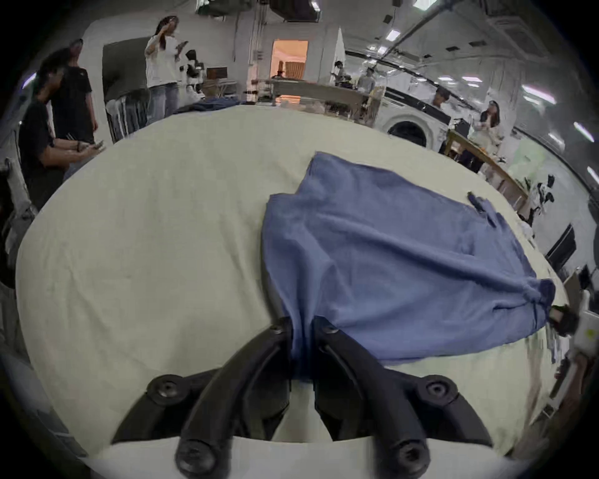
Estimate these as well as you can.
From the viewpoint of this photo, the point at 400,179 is 27 cm away.
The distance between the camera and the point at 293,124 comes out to 48 cm.
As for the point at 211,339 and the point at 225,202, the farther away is the point at 225,202.
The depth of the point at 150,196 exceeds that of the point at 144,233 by 4 cm.
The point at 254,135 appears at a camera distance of 36 cm.
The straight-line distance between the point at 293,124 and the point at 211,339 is 57 cm.
